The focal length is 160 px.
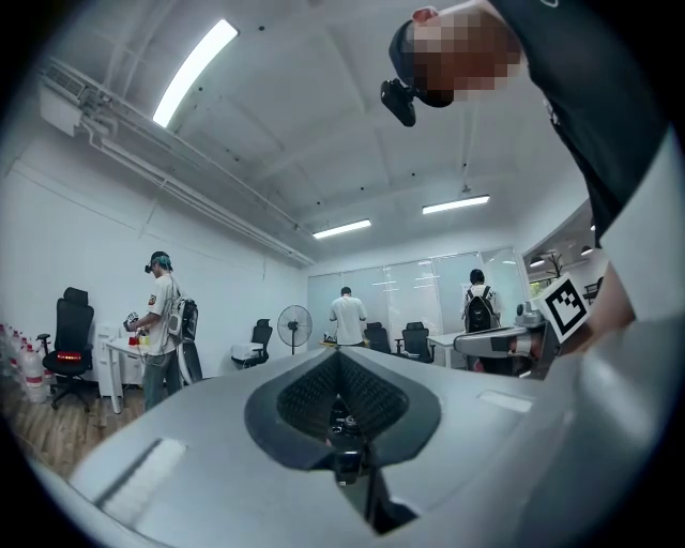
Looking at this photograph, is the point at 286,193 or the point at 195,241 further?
the point at 286,193

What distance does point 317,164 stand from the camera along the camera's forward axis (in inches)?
107.33

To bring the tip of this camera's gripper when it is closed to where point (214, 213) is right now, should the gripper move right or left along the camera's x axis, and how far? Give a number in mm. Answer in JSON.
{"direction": "left", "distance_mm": 2061}

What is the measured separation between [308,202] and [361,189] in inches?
51.17

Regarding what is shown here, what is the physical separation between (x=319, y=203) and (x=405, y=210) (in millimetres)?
2156

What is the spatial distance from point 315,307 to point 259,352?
7.111 ft

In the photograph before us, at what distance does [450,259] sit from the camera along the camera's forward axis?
3.333 meters

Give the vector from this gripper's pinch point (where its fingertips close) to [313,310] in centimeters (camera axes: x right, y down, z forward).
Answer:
(-74.7, 106.4, 439.6)

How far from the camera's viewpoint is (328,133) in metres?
2.135

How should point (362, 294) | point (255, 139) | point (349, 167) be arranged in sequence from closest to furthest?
1. point (255, 139)
2. point (349, 167)
3. point (362, 294)

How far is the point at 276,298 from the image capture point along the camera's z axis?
3.779 meters

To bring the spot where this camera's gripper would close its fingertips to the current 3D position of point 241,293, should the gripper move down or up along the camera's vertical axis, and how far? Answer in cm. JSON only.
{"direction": "down", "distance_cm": 38.6}

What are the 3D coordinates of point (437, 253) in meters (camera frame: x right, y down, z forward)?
(2.351, -0.452, 3.493)

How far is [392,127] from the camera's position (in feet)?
6.672

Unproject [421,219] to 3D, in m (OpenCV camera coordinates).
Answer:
(2.133, -1.353, 3.809)

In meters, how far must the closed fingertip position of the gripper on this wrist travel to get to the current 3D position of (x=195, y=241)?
3.276

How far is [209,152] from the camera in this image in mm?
2009

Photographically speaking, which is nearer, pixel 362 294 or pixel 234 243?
pixel 234 243

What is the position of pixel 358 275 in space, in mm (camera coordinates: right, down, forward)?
(504, 96, 4222)

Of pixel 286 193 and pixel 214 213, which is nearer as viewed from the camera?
pixel 214 213

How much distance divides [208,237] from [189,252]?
459 millimetres

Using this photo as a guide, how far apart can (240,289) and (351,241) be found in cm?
309.6

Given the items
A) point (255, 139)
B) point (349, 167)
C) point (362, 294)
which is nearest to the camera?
point (255, 139)

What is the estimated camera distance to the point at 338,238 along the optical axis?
4743 mm

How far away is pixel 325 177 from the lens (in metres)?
3.033

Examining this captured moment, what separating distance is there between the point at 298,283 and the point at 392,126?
425.2 cm

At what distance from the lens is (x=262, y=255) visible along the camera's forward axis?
360.3 centimetres
